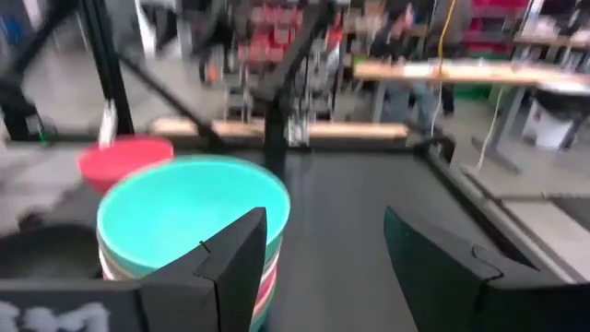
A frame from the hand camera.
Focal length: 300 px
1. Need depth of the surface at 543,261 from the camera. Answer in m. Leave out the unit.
0.40
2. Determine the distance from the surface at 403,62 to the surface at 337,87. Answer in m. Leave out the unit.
0.61
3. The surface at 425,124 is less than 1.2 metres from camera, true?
Nope
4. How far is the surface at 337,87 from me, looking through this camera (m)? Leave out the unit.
2.35
